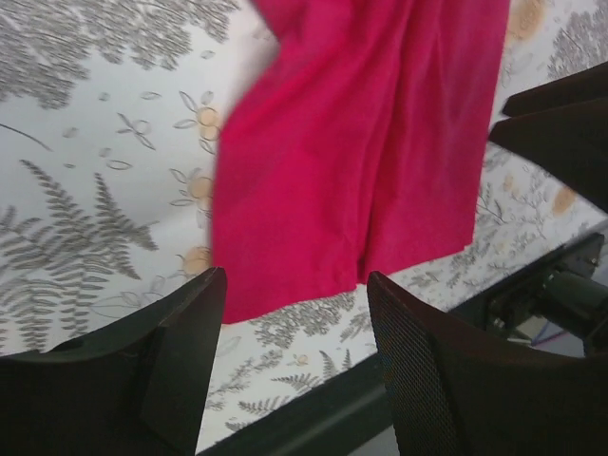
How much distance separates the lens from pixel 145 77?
16.6 centimetres

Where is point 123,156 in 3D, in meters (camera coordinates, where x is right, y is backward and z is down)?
(-0.081, -0.174, -0.035)

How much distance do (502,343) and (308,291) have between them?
17.8 centimetres

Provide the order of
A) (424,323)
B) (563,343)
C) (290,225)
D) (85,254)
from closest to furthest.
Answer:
(424,323), (85,254), (290,225), (563,343)

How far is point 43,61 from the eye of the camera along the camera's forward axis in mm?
147

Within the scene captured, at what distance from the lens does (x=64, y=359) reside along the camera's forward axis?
0.054 meters

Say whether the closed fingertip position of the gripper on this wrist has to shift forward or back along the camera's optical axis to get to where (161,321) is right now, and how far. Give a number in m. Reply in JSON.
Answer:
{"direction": "back", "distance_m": 0.060}

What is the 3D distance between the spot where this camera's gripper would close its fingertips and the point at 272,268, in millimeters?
83

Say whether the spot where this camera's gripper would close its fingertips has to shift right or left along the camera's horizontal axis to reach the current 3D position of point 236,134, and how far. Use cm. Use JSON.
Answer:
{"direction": "left", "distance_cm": 2.9}

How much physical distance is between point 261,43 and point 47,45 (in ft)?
0.299

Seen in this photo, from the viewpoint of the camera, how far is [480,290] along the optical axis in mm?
373

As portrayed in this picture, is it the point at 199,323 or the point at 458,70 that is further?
the point at 458,70

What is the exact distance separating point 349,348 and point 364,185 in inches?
5.71

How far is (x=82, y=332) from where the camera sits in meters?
0.198

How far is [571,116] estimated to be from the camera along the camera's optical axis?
0.167 m

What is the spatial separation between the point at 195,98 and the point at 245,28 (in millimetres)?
41

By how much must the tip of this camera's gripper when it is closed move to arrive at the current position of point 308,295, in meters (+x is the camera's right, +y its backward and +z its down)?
(0.009, -0.102, 0.025)

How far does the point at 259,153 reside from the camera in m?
0.197

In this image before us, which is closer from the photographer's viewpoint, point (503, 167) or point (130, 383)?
point (130, 383)

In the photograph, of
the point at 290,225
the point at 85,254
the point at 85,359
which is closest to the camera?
the point at 85,359

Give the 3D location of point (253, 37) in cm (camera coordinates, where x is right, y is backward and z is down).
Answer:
(-2.1, -17.9, -9.4)

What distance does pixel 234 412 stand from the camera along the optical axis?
27.7cm

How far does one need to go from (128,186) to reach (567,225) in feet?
1.448

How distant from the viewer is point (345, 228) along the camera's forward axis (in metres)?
0.244

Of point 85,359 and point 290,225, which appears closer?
point 85,359

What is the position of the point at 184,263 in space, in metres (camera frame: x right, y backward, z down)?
(-0.063, -0.211, 0.018)

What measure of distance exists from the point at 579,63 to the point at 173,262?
35.3 centimetres
